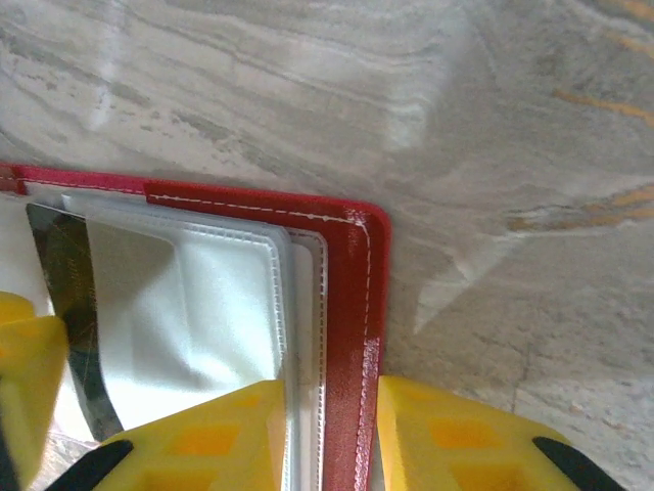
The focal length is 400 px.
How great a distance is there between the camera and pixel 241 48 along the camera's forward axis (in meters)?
0.075

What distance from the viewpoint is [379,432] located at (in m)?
0.090

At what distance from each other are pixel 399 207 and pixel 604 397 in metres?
0.056

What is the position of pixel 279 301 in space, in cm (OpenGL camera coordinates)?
(-1.1, -1.2, -8.7)

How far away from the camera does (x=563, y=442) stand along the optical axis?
0.061 metres

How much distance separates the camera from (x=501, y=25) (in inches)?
2.38

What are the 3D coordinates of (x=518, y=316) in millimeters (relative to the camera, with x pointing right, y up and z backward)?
(37, -14, -78)

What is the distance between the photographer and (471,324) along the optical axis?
0.268ft

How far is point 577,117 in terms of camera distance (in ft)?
0.203

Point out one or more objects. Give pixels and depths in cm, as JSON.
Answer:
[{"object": "paler credit card", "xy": [184, 307], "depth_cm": 9.6}]

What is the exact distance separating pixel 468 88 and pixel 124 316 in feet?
0.320

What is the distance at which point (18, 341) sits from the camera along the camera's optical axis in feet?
0.325

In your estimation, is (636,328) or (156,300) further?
(156,300)

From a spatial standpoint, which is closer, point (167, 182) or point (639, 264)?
point (639, 264)

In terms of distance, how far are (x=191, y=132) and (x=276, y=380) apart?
0.189ft

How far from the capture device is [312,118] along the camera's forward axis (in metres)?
0.076

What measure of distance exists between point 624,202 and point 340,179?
0.048 m

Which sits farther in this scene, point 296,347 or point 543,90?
point 296,347
